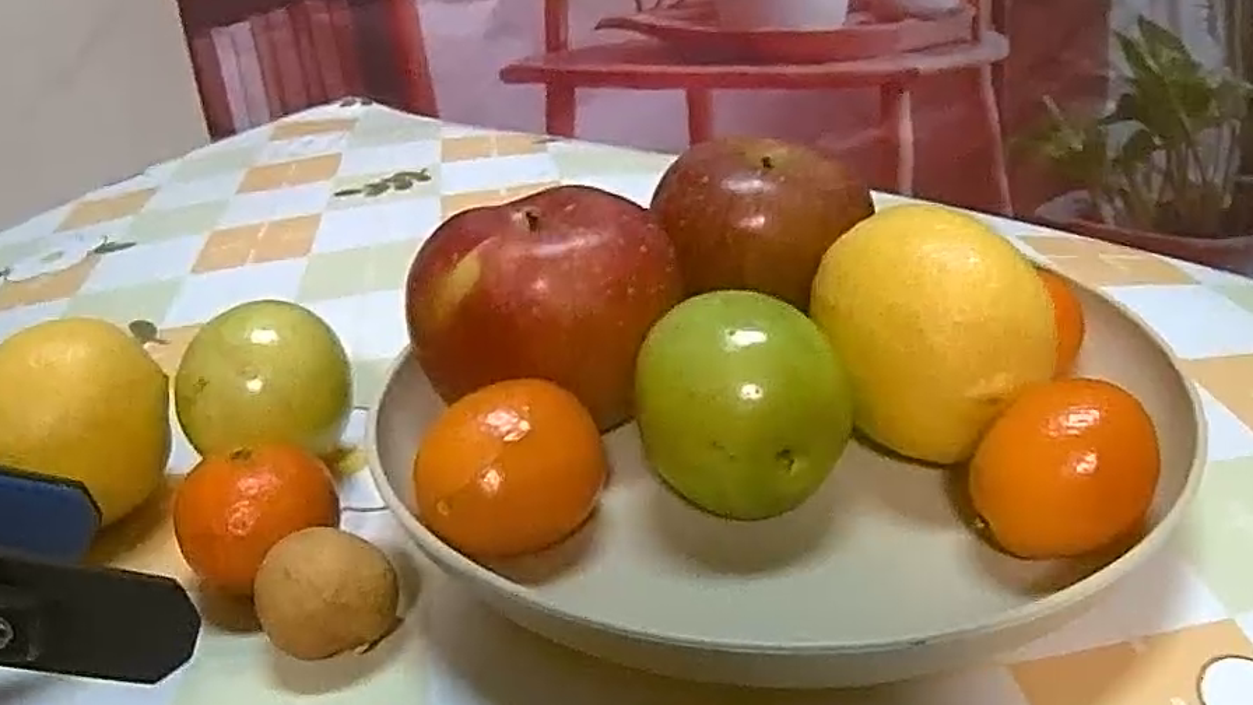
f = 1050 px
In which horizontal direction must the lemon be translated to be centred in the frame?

left

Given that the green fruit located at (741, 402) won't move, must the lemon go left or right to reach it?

left

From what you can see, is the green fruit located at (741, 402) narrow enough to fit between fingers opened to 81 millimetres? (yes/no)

yes

